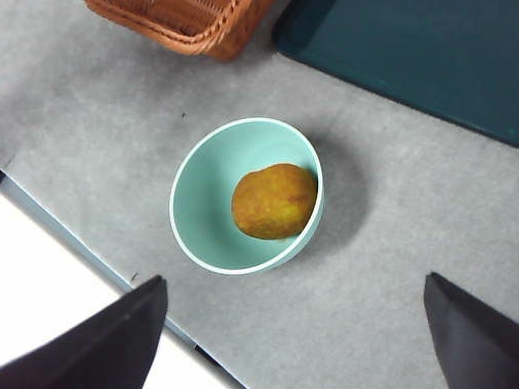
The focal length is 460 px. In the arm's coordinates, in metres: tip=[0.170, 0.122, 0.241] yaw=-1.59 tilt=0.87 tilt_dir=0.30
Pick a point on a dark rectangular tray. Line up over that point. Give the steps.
Dark rectangular tray: at (452, 28)
Where the gripper would land: (408, 356)
Error right in the image ≈ 0.060 m
Error up in the image ≈ 0.254 m
Image right, in the arm's axes = (cos(yaw), sin(yaw)) = (cos(-1.59), sin(-1.59)) = (-0.019, -1.000)
Image up, in the arm's axes = (-sin(yaw), cos(yaw)) = (1.000, -0.019)
Move = error right · image right + error up · image up = 0.060 · (-0.019, -1.000) + 0.254 · (1.000, -0.019) = (0.253, -0.065) m
New position = tip + move = (0.170, 0.122) + (0.253, -0.065) = (0.423, 0.057) m
Length of the move = √(0.253² + (-0.065)²) = 0.261 m
Lined up before moving (within 0.02 m)? 0.261 ≥ 0.02, so no
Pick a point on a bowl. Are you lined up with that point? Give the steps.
Bowl: at (203, 212)
Where the gripper would land: (408, 356)
Error right in the image ≈ -0.149 m
Error up in the image ≈ 0.108 m
Image right, in the arm's axes = (cos(yaw), sin(yaw)) = (cos(-1.59), sin(-1.59)) = (-0.019, -1.000)
Image up, in the arm's axes = (-sin(yaw), cos(yaw)) = (1.000, -0.019)
Move = error right · image right + error up · image up = -0.149 · (-0.019, -1.000) + 0.108 · (1.000, -0.019) = (0.111, 0.147) m
New position = tip + move = (0.170, 0.122) + (0.111, 0.147) = (0.281, 0.269) m
Length of the move = √(0.111² + 0.147²) = 0.184 m
Lined up (within 0.02 m)? 0.184 ≥ 0.02, so no
